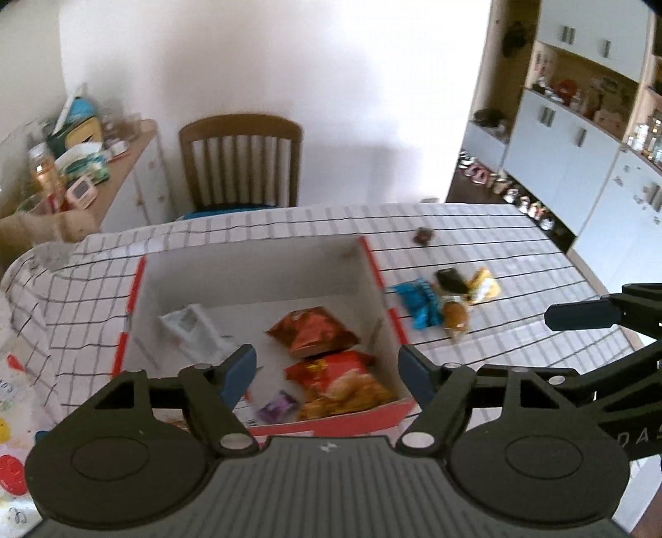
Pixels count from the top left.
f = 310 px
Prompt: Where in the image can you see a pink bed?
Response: Not in frame

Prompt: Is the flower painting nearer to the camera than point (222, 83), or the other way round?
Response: Can't see any flower painting

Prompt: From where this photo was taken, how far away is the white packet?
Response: 34.0 cm

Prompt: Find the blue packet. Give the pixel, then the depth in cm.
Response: (418, 299), 39.5 cm

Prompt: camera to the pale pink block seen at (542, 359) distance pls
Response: Pale pink block not found

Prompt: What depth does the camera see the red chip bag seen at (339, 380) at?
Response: 27.0 cm

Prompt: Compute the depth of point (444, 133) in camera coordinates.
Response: 115.9 cm

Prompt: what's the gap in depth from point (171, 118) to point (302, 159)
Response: 25.2 cm

